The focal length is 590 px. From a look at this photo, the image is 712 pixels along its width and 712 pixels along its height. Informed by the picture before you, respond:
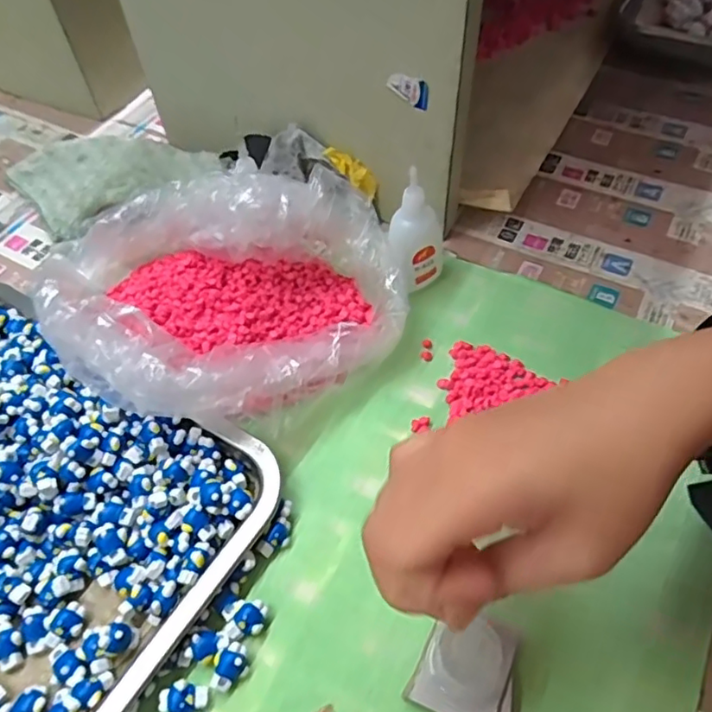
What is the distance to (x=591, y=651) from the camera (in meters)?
0.284

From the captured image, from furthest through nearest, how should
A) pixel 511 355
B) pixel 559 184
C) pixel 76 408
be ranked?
1. pixel 559 184
2. pixel 511 355
3. pixel 76 408

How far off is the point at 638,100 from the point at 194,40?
399 mm

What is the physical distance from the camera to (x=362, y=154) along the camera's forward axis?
1.639ft

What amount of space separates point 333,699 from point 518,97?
0.501 m

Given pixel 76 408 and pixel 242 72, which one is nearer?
pixel 76 408

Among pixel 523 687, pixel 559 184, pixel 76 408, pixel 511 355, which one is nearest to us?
pixel 523 687

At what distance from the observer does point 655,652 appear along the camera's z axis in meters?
0.286

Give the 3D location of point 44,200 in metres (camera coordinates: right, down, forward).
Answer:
(-0.277, -0.138, 0.522)

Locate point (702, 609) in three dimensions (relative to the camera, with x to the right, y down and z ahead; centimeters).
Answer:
(17.5, 12.8, 29.7)

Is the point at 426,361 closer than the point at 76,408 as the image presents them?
No

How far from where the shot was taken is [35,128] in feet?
1.939

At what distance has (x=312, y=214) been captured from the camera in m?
0.396

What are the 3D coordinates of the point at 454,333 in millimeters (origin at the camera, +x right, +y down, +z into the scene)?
(69, -16, 411)

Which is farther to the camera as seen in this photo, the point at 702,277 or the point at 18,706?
the point at 702,277

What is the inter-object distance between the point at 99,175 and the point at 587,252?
1.378ft

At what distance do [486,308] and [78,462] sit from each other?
28.0 centimetres

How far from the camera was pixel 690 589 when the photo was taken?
302mm

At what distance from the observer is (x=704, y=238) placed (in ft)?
1.441

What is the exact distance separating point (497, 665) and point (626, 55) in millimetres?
548

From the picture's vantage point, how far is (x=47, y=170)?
534mm

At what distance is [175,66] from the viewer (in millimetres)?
507

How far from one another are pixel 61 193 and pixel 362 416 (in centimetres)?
34.6
